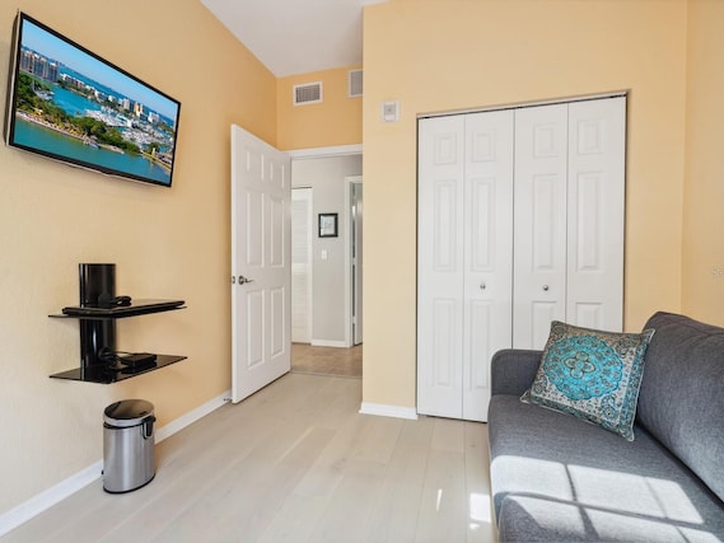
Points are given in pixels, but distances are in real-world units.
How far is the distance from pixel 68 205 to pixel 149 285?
0.59 meters

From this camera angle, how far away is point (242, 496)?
166 cm

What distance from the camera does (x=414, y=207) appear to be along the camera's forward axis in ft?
8.15

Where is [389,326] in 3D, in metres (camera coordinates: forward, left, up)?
(2.57, -0.19, -0.38)

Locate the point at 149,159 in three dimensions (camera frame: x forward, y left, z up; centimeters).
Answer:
(199, 116, 61)

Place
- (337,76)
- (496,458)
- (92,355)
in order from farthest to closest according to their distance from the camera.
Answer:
(337,76), (92,355), (496,458)

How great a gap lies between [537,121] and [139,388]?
9.36ft

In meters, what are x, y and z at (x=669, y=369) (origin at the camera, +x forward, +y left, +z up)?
(1.27, -1.04, -0.33)

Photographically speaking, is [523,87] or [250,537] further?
[523,87]

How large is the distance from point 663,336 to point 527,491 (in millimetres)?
846

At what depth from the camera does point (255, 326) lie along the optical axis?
9.49 feet

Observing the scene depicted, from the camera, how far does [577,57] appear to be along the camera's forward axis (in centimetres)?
222

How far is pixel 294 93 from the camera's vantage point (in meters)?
3.45

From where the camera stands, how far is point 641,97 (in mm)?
2145

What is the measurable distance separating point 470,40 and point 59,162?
7.87 ft

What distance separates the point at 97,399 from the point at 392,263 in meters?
1.83

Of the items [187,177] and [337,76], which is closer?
[187,177]

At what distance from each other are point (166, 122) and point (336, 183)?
2658mm

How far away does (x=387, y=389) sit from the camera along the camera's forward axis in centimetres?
258

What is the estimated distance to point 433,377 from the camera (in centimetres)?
253

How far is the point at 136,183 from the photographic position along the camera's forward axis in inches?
79.3

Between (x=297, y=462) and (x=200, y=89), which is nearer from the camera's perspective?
(x=297, y=462)

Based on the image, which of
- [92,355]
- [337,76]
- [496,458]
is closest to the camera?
[496,458]
